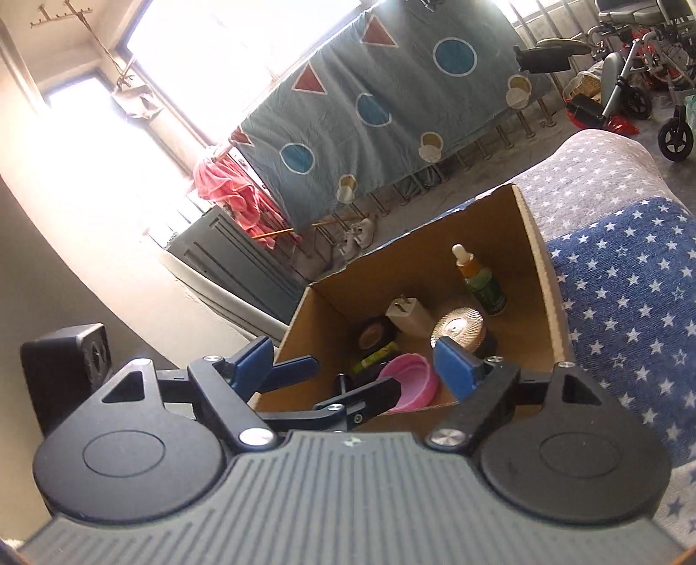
Input: how far behind the star cloth @ (631, 304), depth-wise, is point (496, 61)?
Output: approx. 106.9 cm
Input: how far behind point (451, 531), depth-wise, is point (352, 171)?
Output: approx. 187.1 cm
Input: how far behind the jar @ (459, 328), depth-wise, is point (394, 371)?
Output: approx. 6.1 cm
Input: how far behind point (570, 232), depth-wise, is point (454, 81)?
Output: approx. 108.6 cm
Input: Camera-to-point (250, 107) range?
Output: approx. 188.0 cm
Input: I'd like to know the distance between the jar @ (459, 328) and the star cloth @ (631, 304).
Output: approx. 18.0 cm
Input: If you stretched a string from point (570, 232) straight to point (454, 81), how long would it be?
Output: approx. 145.0 cm
